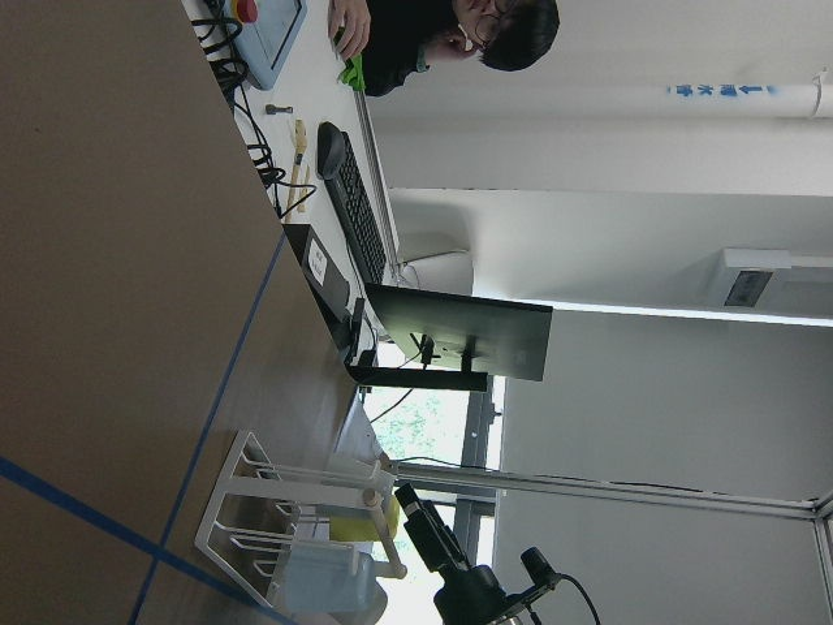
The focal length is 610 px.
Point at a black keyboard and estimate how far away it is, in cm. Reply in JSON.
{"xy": [345, 189], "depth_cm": 125.1}
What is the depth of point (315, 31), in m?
1.09
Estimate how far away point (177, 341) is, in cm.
56.0
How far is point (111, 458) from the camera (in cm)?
47.9
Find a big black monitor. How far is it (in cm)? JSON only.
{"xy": [478, 337], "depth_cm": 114.1}
